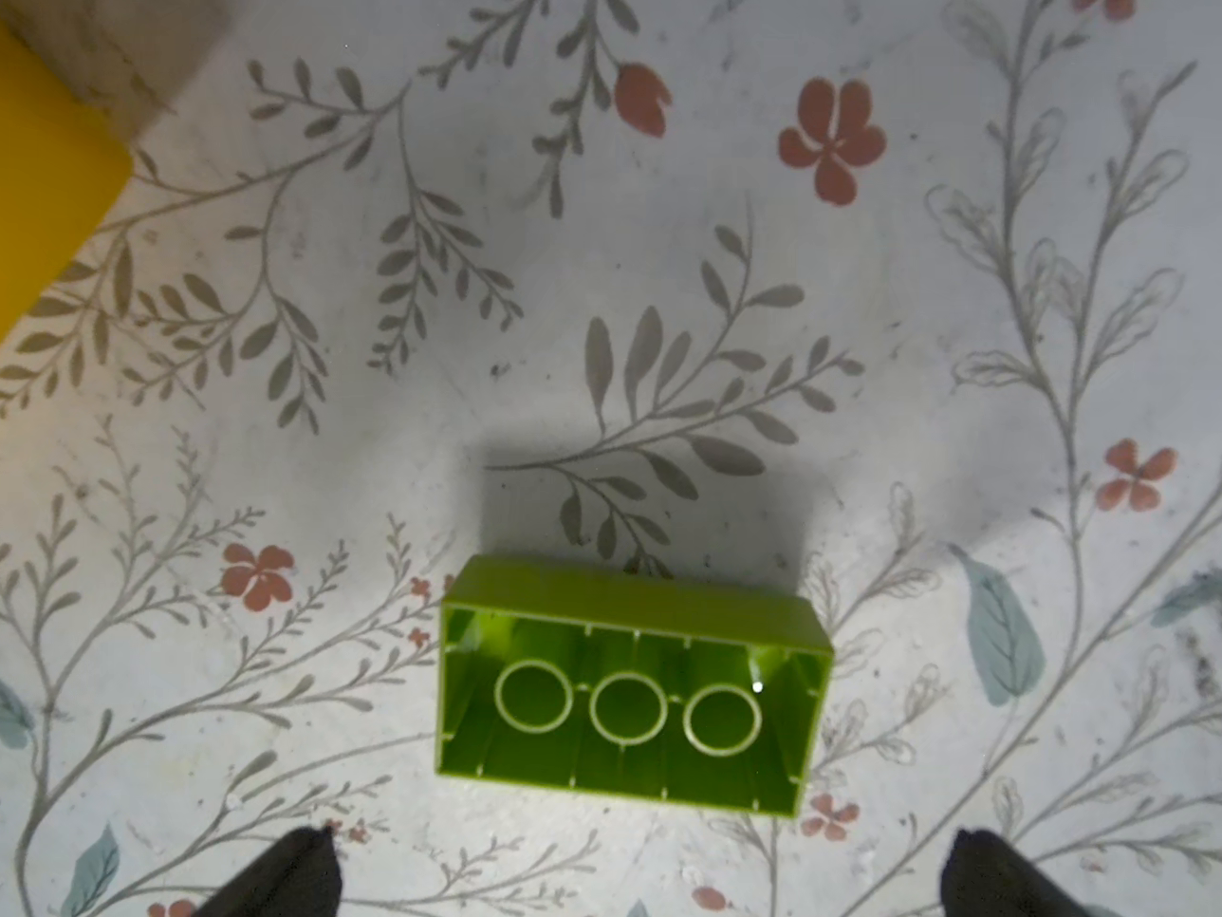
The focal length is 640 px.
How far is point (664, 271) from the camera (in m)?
0.11
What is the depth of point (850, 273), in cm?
10.9
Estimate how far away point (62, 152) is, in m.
0.08
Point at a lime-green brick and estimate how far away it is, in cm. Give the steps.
Position in the image: (610, 683)
Edges: (440, 661), (820, 707)
Apparent span = √((820 - 440)² + (707 - 661)²) = 383 px
Real span ≈ 6.5 cm
Distance = focal length × real span / apparent span = 640 × 6.5 / 383 = 10.9 cm
